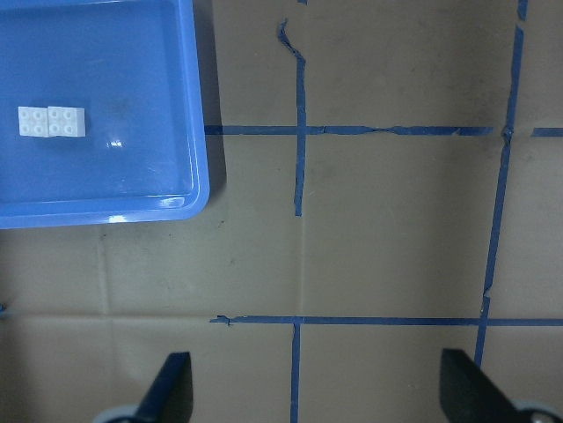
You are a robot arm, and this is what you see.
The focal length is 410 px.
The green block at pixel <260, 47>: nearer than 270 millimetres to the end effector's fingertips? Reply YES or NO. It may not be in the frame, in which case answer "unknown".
unknown
